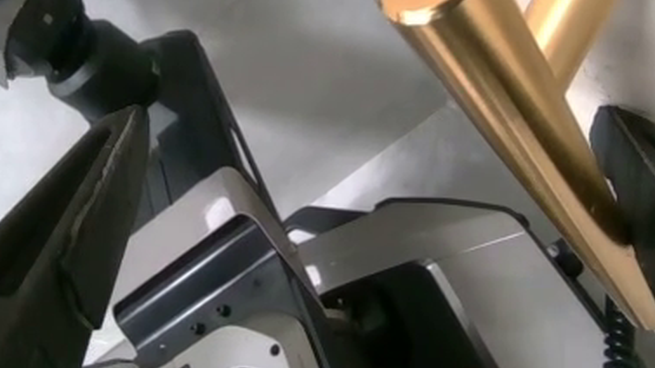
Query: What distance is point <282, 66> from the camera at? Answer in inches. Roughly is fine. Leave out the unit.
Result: 29
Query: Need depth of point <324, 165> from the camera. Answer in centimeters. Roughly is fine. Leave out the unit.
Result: 92
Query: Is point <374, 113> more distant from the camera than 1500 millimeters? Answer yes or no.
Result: no
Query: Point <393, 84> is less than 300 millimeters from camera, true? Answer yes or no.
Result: no
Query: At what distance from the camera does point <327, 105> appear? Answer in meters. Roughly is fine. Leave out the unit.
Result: 0.82
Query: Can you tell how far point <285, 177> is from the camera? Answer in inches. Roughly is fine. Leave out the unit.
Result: 36
